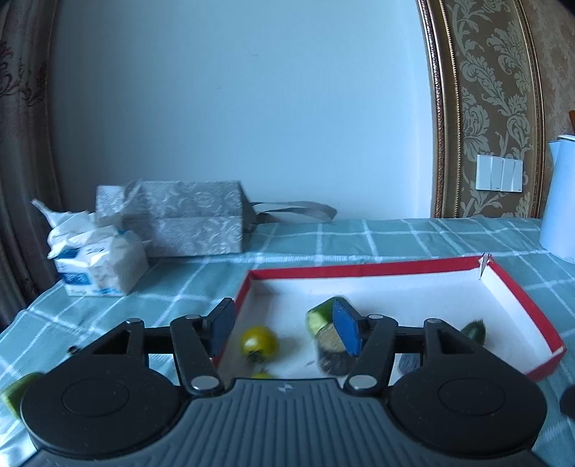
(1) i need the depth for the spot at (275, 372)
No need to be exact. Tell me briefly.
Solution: About 211 mm.
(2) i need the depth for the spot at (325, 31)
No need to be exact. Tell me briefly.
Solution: About 523 mm.
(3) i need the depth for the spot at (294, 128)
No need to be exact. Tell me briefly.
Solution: About 635 mm.
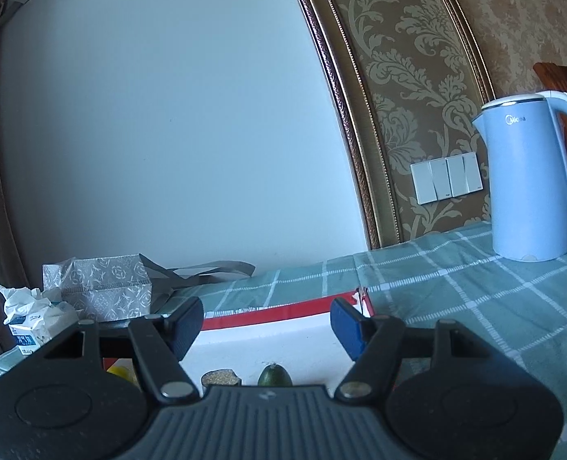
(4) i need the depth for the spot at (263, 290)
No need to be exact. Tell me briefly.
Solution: About 526 mm.
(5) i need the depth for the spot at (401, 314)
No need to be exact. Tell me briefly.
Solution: About 329 mm.
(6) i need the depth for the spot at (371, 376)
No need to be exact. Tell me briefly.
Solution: About 62 mm.
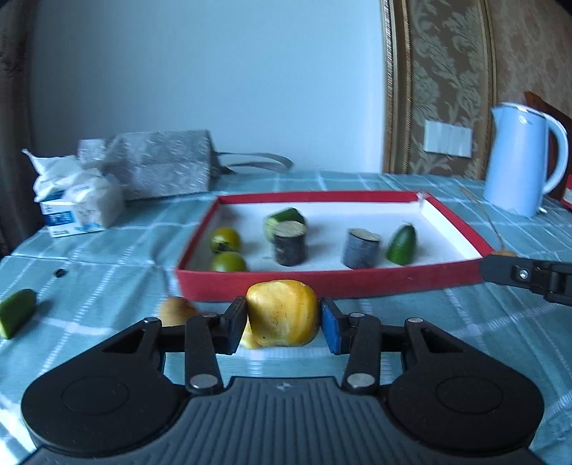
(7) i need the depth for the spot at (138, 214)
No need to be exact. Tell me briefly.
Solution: About 407 mm.
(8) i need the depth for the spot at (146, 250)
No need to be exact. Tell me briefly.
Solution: About 298 mm.
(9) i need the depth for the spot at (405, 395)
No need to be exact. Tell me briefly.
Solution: About 52 mm.
